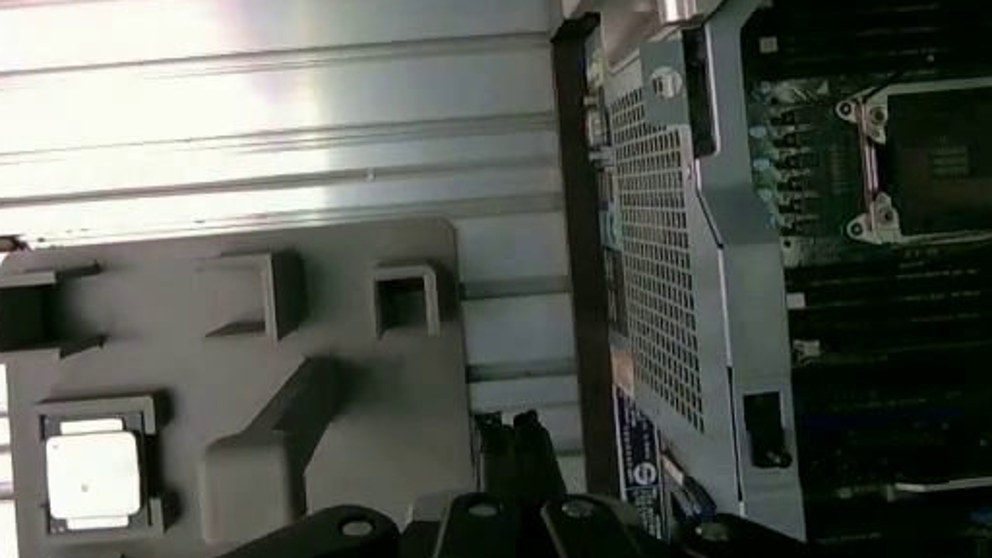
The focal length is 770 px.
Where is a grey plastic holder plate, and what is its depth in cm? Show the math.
Pixel: (396, 446)
Edges: (10, 418), (464, 380)
Size in the image = √((464 - 10)² + (418 - 380)²) = 456 px
Physical size ≈ 21.8 cm
Distance from the camera = focal length · physical size / size in the image = 770 · 21.8 / 456 = 36.8 cm
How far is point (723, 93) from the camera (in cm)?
21.8
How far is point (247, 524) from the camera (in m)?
0.224
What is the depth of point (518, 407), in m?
0.368
